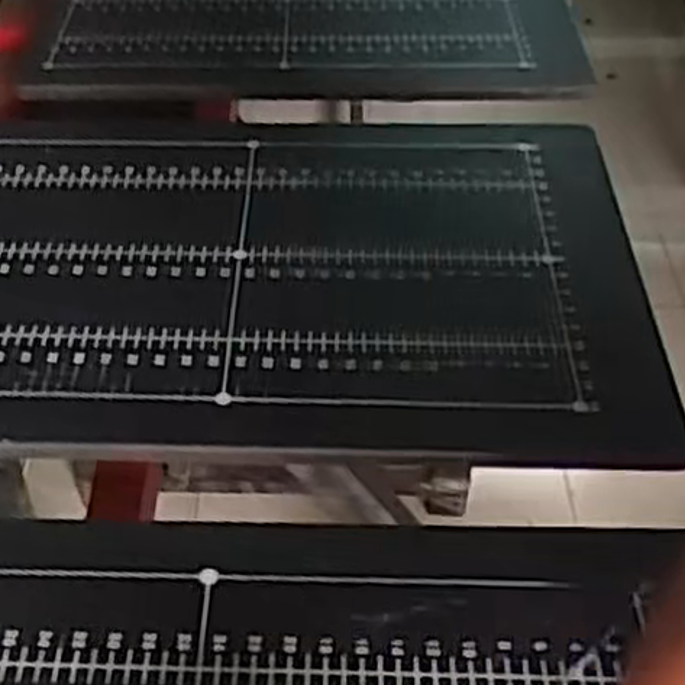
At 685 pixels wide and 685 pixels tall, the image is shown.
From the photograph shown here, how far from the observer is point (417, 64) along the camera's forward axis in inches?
44.71

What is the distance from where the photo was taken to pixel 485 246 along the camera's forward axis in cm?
90.2

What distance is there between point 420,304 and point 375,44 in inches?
17.17

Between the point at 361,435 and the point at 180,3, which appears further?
the point at 180,3

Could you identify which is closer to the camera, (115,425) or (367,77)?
(115,425)

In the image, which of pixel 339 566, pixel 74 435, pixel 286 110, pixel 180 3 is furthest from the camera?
pixel 180 3

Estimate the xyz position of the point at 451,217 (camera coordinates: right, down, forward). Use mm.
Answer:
(97, -112, 947)

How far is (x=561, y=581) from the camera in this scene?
0.644 m

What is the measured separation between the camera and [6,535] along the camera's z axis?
0.653 m

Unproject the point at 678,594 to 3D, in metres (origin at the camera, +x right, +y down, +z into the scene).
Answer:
(0.140, 0.105, 0.454)

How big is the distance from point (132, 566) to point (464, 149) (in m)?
0.533

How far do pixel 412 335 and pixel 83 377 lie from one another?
9.72 inches

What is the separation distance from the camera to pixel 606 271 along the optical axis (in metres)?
0.885

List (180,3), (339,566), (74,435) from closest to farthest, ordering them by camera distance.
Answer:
(339,566) < (74,435) < (180,3)

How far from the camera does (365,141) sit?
99.0 cm

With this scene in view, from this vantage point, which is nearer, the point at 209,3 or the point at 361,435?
the point at 361,435

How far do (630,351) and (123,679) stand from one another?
1.434 feet

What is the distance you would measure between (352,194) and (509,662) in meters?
0.472

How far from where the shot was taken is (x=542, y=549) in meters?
0.658

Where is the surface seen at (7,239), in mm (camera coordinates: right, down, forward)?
(-288, -89, 889)

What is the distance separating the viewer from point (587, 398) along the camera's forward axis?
30.04 inches

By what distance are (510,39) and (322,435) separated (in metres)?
0.639

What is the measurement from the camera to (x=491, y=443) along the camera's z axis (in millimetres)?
729
